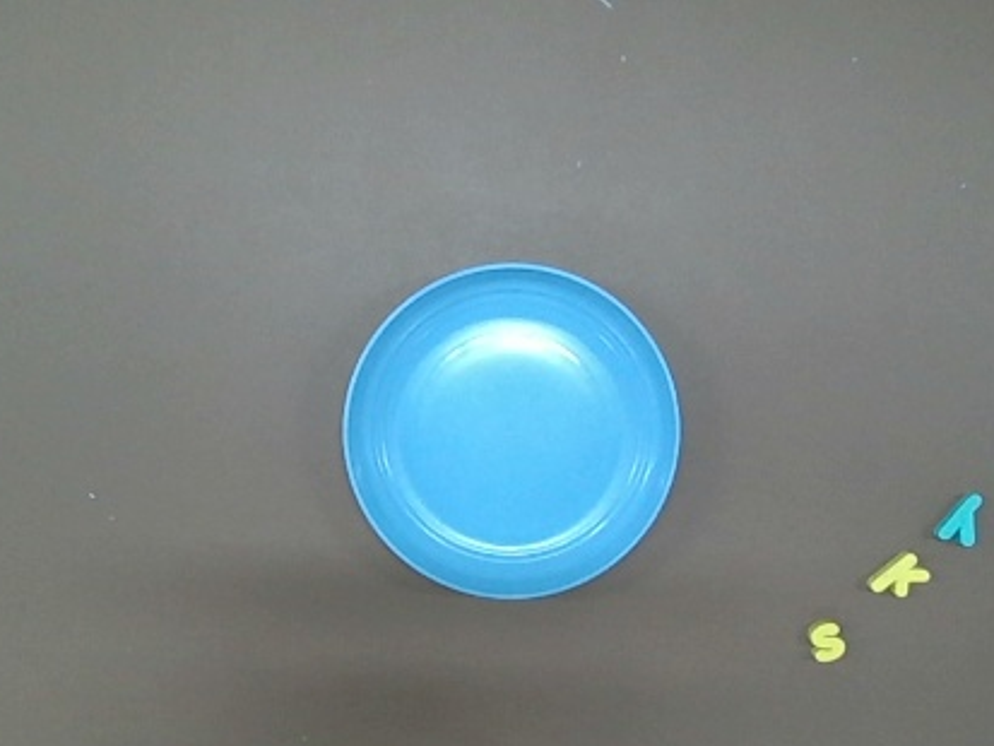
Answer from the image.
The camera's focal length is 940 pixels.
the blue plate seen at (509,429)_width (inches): 7.7
